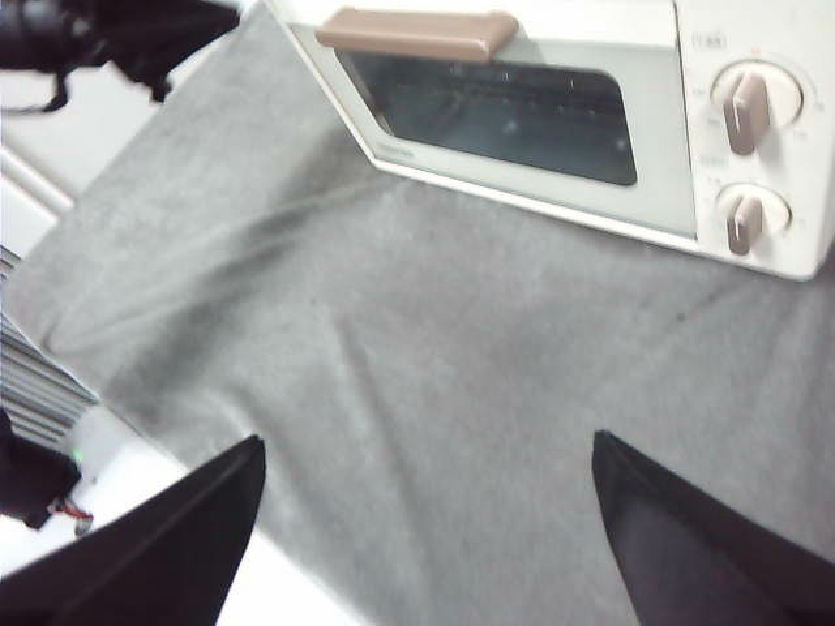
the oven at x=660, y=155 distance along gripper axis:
22.4 cm
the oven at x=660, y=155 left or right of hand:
right
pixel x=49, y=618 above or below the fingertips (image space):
below
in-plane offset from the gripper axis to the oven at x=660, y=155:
right by 12.6 cm, up by 3.5 cm
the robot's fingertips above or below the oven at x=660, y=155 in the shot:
below
